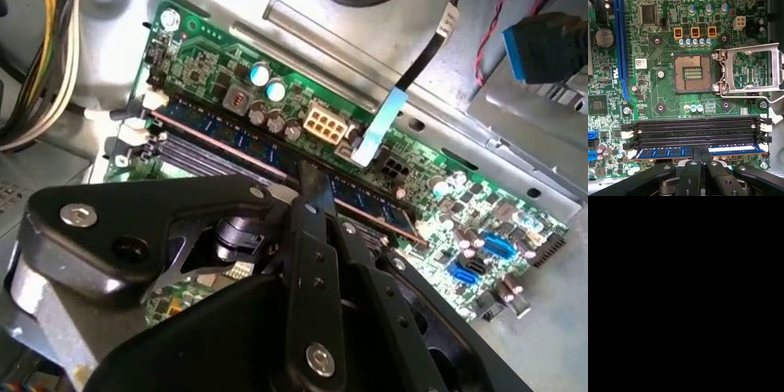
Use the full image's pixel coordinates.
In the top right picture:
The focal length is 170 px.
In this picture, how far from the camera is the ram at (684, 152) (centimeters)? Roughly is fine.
17 cm
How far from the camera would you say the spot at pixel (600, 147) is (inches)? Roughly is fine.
7 in
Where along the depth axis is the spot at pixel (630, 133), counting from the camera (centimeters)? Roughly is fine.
17 cm
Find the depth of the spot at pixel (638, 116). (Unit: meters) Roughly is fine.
0.19 m
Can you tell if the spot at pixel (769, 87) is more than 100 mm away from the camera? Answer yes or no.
Yes
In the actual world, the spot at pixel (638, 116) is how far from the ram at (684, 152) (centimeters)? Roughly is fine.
7 cm
